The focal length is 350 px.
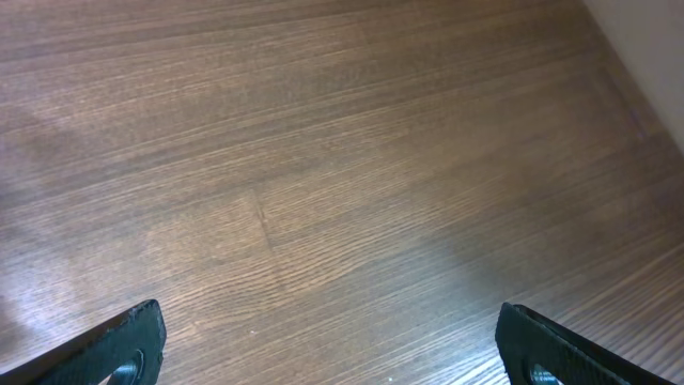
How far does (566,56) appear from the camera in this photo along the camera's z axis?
0.430m

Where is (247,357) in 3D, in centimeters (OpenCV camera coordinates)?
(-7.3, 13.2, 27.4)

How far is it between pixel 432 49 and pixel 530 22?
0.151 m

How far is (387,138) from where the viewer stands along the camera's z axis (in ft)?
1.150

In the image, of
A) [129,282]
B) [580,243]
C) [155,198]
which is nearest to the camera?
[129,282]

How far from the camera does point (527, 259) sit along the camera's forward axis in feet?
1.124

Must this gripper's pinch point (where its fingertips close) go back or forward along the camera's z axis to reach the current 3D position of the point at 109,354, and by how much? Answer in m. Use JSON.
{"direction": "back", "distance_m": 0.024}

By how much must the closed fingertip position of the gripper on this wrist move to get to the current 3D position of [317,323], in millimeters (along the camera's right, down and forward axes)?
(-17, 76, 196)

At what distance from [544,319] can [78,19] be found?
428 millimetres

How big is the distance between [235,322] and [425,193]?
208mm

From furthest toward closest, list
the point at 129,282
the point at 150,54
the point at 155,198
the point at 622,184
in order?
1. the point at 622,184
2. the point at 150,54
3. the point at 155,198
4. the point at 129,282

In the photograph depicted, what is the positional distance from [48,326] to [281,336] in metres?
0.172

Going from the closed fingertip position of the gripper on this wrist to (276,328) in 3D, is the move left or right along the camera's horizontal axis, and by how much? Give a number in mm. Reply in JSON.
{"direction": "left", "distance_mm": 51}

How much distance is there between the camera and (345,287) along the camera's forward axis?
30.3 centimetres

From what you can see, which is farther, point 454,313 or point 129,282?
point 454,313

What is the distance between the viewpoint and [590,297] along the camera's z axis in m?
0.344

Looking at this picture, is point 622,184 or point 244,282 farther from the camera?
point 622,184

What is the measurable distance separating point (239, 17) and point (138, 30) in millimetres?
98

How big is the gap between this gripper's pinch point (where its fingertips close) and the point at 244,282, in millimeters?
213

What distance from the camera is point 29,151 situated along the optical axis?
28.5 centimetres

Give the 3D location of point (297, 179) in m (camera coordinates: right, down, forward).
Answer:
(-0.038, -0.011, 0.321)

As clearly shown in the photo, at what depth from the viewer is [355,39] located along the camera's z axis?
37.7 cm

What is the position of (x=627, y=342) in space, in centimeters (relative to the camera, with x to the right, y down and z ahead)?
(28.5, 14.9, 33.9)

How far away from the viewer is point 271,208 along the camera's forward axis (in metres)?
0.310

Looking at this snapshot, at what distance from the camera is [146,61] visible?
0.326m

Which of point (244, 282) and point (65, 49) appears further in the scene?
point (65, 49)

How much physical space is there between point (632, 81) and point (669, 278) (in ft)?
0.801
